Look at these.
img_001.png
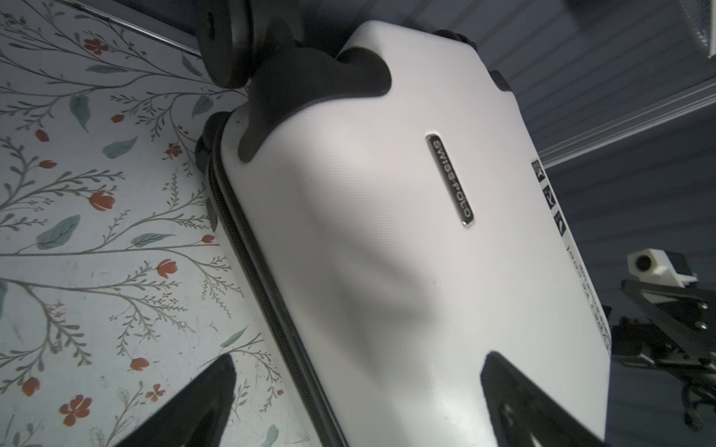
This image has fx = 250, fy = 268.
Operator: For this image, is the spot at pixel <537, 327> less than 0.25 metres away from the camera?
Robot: yes
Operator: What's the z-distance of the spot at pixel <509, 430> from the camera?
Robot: approx. 0.08 metres
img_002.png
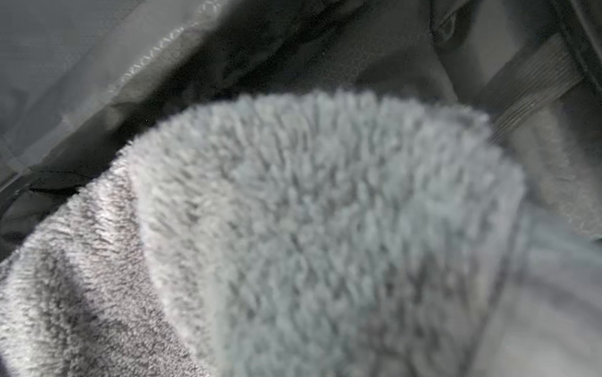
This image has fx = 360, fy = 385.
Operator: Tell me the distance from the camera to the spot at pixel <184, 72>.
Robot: approx. 0.21 metres
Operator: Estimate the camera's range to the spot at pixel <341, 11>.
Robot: approx. 0.21 metres
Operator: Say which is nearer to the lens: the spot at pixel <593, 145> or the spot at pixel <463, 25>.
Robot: the spot at pixel <593, 145>
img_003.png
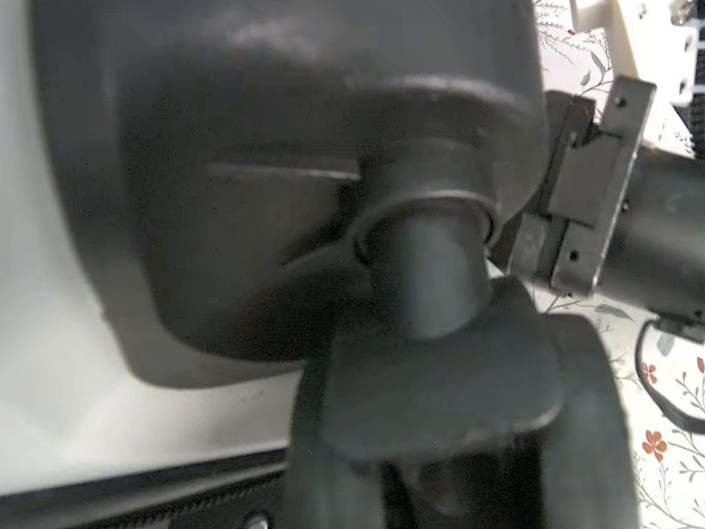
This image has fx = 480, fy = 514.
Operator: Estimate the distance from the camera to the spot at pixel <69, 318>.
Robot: approx. 0.08 metres
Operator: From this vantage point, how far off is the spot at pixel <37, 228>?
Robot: approx. 0.07 metres
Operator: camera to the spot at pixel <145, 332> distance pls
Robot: approx. 0.08 metres
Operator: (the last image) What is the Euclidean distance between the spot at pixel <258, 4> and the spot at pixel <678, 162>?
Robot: approx. 0.15 metres
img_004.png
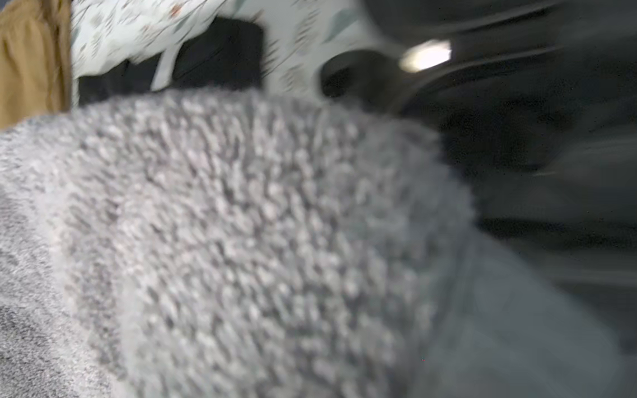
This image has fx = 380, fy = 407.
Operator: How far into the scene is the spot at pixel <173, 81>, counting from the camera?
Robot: approx. 0.37 metres
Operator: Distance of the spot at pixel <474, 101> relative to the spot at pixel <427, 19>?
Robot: approx. 0.05 metres
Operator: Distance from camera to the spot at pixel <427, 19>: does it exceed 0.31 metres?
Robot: no
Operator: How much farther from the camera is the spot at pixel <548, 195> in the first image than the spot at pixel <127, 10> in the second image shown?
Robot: 0.04 metres
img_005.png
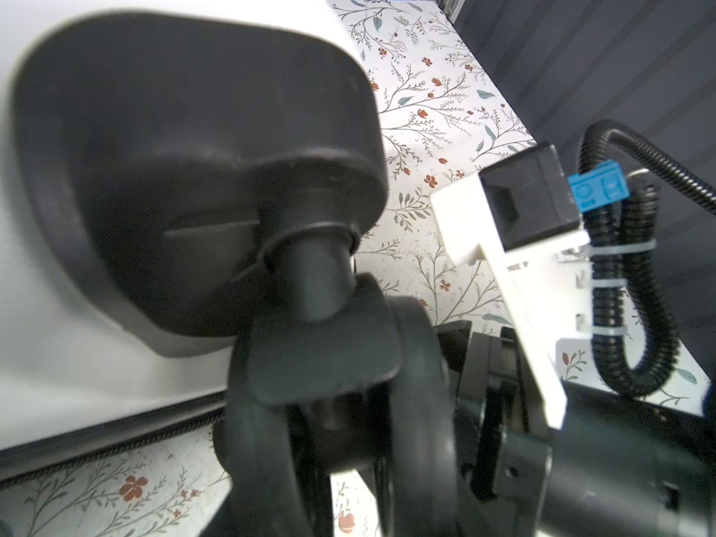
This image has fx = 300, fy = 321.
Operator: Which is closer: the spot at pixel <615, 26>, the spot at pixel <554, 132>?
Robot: the spot at pixel <615, 26>
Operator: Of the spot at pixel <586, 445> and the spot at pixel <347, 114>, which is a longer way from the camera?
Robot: the spot at pixel <586, 445>
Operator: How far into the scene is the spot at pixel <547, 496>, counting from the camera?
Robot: approx. 0.11 metres
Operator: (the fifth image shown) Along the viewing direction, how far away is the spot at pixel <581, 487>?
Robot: approx. 0.10 metres
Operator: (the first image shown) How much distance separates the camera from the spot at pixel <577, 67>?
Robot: approx. 0.43 metres
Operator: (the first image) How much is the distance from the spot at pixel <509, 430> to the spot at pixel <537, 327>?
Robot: approx. 0.12 metres
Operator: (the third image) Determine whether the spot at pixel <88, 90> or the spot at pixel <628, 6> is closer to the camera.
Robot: the spot at pixel <88, 90>
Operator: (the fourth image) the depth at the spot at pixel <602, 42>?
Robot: approx. 0.19 metres
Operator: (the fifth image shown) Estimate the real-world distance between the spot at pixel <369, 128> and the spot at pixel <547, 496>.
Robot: approx. 0.13 metres
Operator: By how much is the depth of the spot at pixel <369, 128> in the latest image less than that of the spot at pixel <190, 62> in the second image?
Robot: 0.14 metres
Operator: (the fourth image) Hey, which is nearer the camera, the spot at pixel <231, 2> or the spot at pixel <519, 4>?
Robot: the spot at pixel <519, 4>
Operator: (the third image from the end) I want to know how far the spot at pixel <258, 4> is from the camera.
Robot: approx. 0.05 metres
